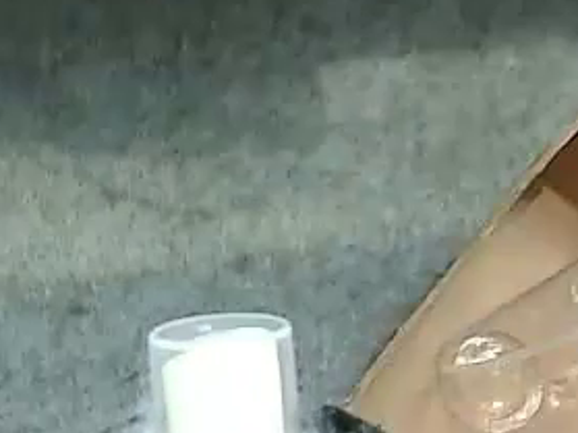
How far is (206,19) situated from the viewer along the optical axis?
1.165 feet

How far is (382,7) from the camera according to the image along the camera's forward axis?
376 millimetres

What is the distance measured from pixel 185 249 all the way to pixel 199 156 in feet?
0.118

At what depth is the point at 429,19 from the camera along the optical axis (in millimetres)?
380

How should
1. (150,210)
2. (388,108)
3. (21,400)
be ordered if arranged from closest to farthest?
(21,400), (150,210), (388,108)

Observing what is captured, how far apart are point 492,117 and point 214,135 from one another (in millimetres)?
110

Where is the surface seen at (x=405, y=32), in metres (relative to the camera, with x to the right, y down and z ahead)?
(0.045, -0.071, 0.375)

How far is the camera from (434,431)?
31.9 centimetres

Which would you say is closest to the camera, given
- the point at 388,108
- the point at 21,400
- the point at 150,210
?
the point at 21,400

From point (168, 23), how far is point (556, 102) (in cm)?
15.4

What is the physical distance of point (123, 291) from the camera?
1.024 feet

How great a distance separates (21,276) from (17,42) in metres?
0.086

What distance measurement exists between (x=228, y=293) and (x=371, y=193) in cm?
6.7

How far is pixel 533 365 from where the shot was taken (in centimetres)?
33.7

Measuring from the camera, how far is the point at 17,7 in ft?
1.110

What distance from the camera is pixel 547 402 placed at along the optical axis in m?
0.334

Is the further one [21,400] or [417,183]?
[417,183]

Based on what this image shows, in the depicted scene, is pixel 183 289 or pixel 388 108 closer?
pixel 183 289

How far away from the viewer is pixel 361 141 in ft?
1.162

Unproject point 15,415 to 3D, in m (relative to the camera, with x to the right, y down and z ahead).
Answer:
(-0.087, 0.063, 0.289)

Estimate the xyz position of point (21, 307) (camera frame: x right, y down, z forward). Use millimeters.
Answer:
(-88, 30, 302)
